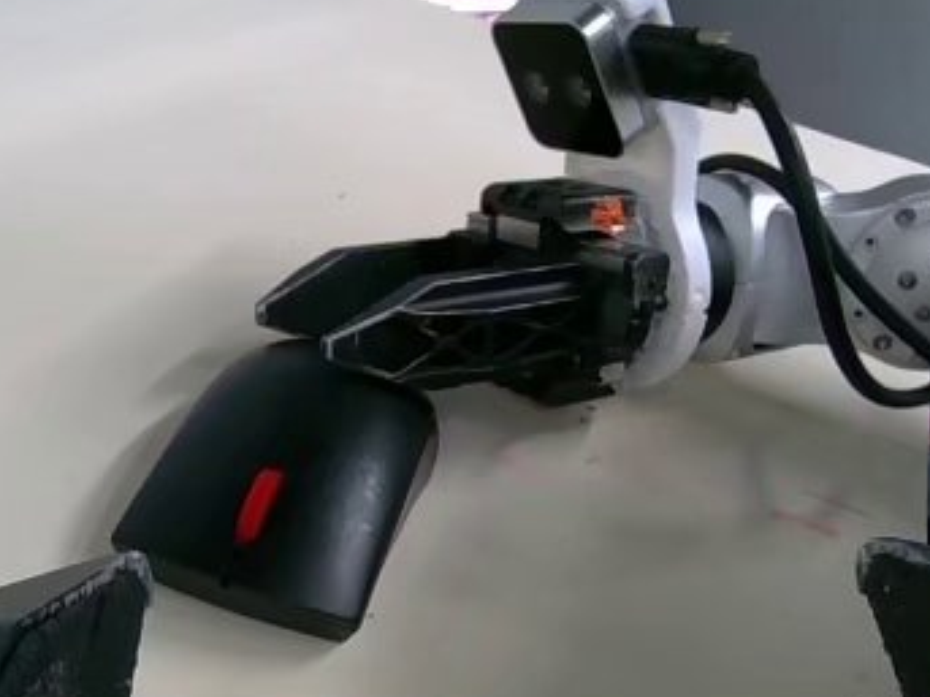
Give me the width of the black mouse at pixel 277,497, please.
approx. 0.059 m
